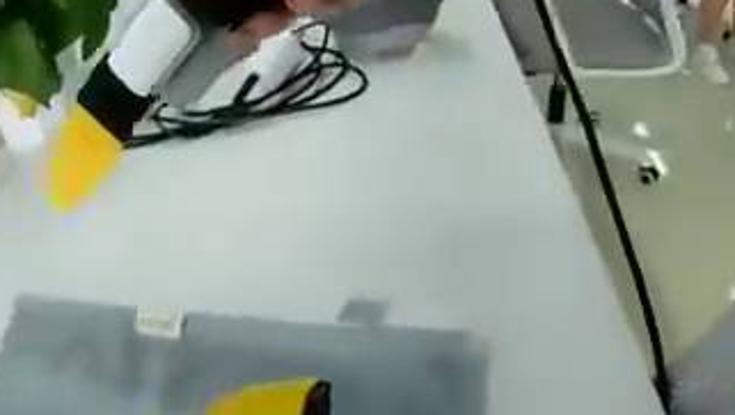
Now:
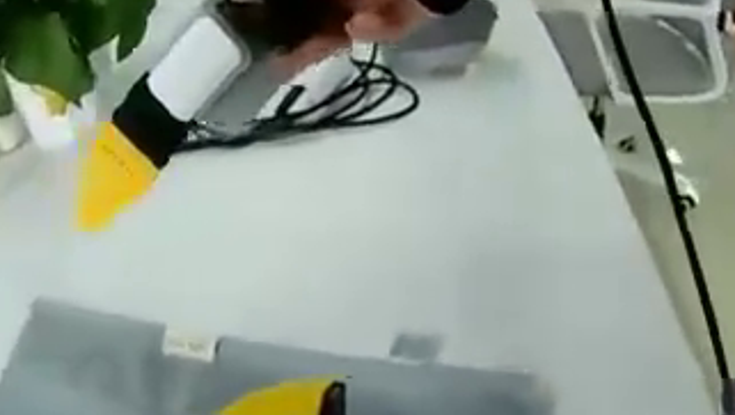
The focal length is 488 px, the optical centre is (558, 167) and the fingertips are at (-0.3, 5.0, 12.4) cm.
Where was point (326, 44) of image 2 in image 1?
[270, 21]
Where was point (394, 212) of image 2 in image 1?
[344, 189]
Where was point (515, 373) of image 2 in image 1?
[453, 332]
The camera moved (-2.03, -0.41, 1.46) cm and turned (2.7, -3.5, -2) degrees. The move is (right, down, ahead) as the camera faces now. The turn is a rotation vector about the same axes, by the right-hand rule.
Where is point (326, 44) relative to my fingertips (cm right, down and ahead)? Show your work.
Same point in image 1: (270, 21)
Lens distortion: too large to triangulate
Depth ≈ 16.1 cm
Right of the camera ≈ -8.6 cm
Down from the camera ≈ -4.5 cm
Offset = (right, down, depth) - fingertips = (-8.6, -4.5, 16.1) - (-0.3, 5.0, 12.4) = (-8.3, -9.5, 3.7) cm
Between the fingers? no
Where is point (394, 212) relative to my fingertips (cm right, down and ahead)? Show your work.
Same point in image 1: (344, 189)
Lens distortion: too large to triangulate
Depth ≈ 29.3 cm
Right of the camera ≈ -10.3 cm
Down from the camera ≈ 2.8 cm
Offset = (right, down, depth) - fingertips = (-10.3, 2.8, 29.3) - (-0.3, 5.0, 12.4) = (-10.0, -2.2, 16.9) cm
Between the fingers? no
